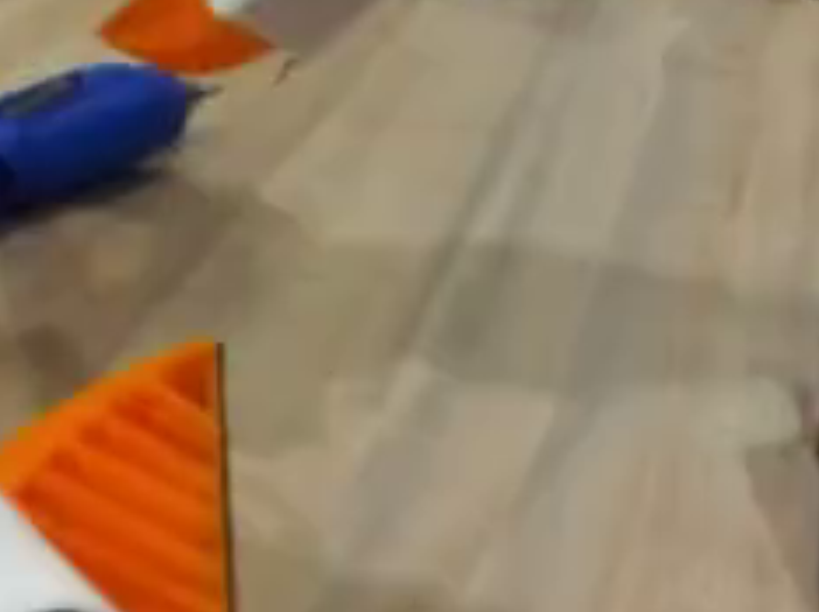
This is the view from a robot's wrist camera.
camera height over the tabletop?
About 0.287 metres
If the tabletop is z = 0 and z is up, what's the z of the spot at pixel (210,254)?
About 0.000 metres
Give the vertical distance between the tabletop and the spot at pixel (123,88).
About 0.045 metres
